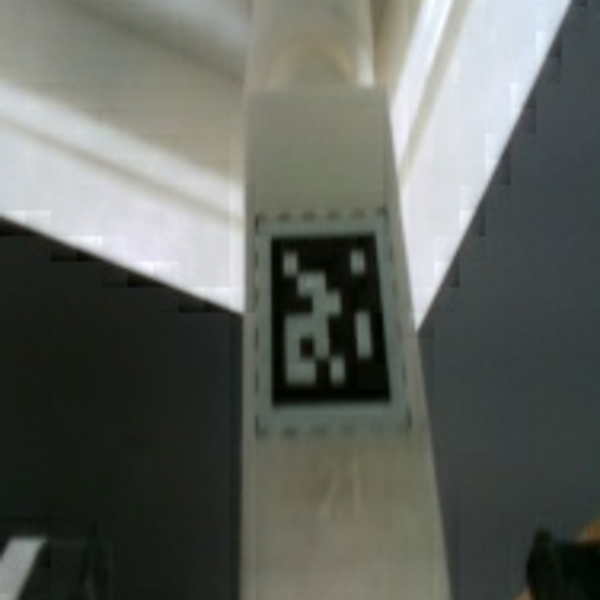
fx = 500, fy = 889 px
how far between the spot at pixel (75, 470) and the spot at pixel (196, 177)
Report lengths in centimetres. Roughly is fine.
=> 17
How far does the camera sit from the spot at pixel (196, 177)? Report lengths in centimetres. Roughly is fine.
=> 13
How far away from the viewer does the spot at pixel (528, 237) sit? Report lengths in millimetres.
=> 180
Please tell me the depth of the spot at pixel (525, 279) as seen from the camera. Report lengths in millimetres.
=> 189
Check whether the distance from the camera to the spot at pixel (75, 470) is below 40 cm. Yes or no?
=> Yes
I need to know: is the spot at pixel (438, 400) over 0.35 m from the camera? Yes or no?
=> No
